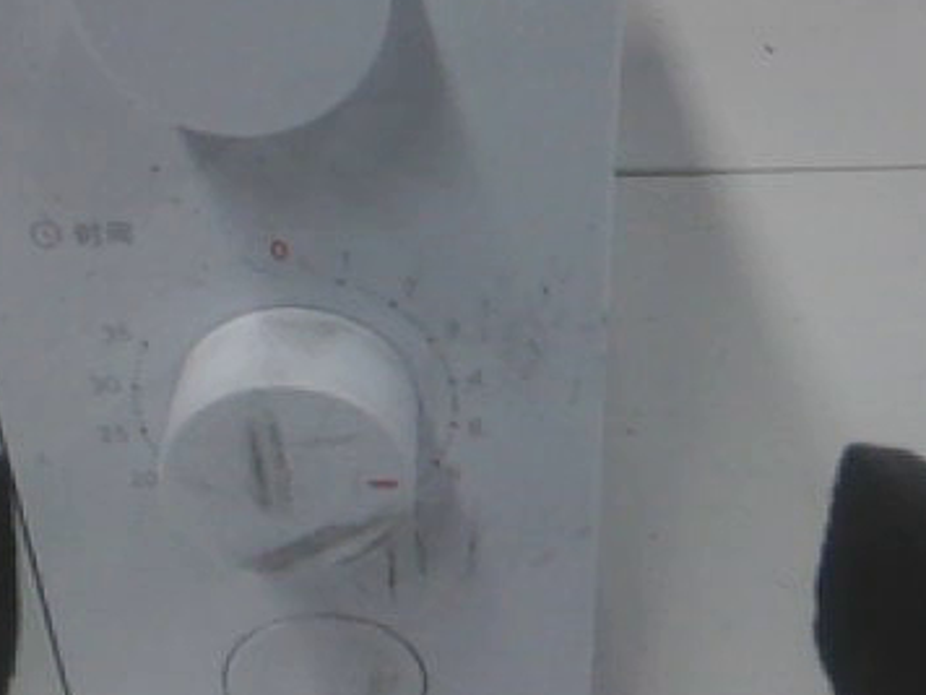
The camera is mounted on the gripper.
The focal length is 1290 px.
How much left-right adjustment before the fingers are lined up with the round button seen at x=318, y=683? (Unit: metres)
left 0.016m

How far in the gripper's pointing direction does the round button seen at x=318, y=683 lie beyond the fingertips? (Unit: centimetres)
8.2cm

